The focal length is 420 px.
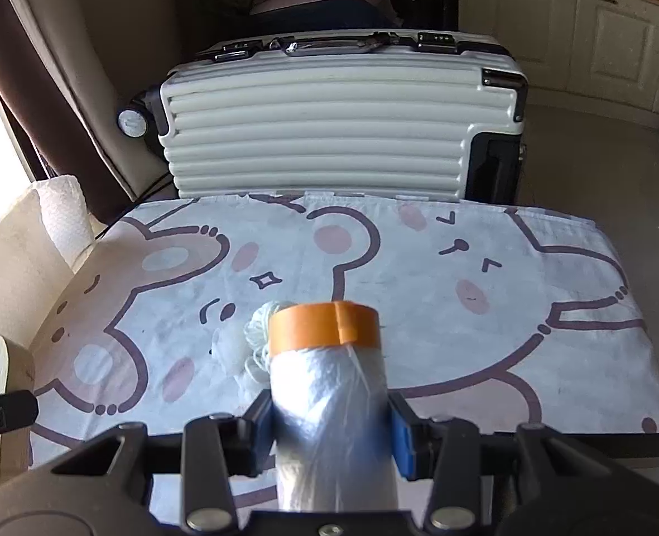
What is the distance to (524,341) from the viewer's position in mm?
363

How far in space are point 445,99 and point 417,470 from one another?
0.441 m

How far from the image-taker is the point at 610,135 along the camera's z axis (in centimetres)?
103.6

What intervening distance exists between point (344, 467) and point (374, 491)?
1.2cm

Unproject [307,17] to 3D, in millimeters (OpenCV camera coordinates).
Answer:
(-36, -413, 594)

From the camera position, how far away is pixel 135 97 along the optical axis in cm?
50.4

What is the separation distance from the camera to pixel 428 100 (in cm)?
44.5

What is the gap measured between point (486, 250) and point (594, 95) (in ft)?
3.564

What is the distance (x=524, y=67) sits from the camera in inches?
43.30

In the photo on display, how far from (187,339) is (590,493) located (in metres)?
0.404

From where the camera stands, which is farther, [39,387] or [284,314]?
[39,387]

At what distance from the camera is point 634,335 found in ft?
1.144

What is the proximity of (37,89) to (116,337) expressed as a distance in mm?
361

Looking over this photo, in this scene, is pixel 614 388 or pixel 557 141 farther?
pixel 557 141

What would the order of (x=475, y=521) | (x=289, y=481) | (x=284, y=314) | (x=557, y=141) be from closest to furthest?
(x=475, y=521) → (x=289, y=481) → (x=284, y=314) → (x=557, y=141)

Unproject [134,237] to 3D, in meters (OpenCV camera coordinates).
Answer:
(-0.281, -0.047, 0.553)

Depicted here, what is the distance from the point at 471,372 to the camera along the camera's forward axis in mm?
347

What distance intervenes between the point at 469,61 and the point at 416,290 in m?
0.283

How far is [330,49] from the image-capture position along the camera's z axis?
0.464 m

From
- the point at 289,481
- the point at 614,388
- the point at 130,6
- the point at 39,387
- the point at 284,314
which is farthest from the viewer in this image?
the point at 130,6

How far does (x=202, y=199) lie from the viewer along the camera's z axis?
0.582 metres

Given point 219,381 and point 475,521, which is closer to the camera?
point 475,521

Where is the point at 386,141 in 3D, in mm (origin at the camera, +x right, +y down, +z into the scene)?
(70, -157, 494)
